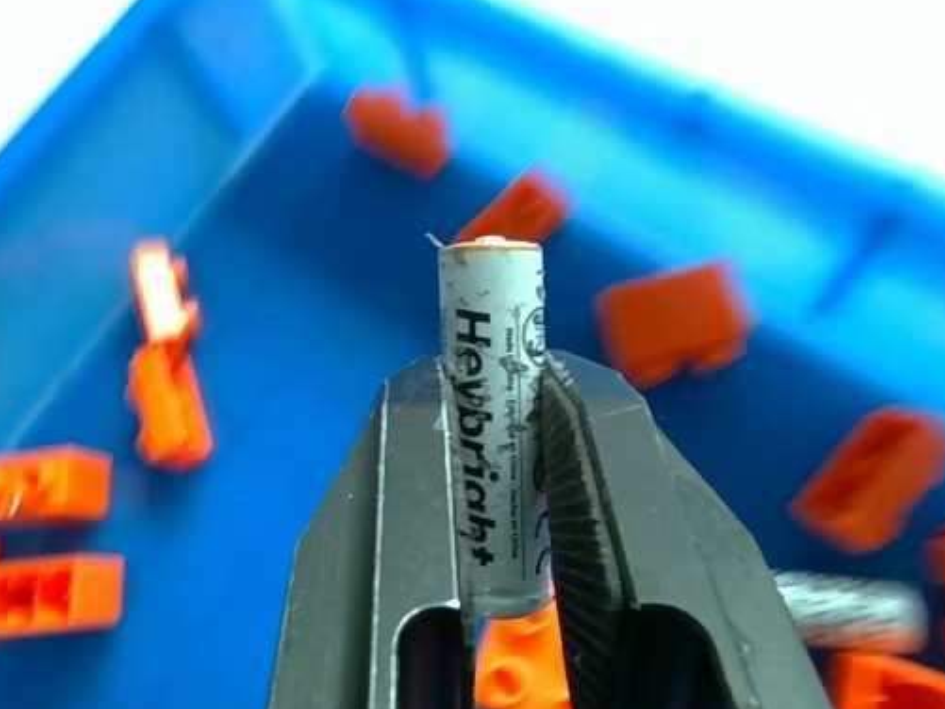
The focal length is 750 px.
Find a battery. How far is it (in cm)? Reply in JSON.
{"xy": [493, 423], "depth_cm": 9.2}
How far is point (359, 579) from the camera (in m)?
0.062
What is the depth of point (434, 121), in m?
0.212
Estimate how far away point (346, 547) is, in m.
0.064
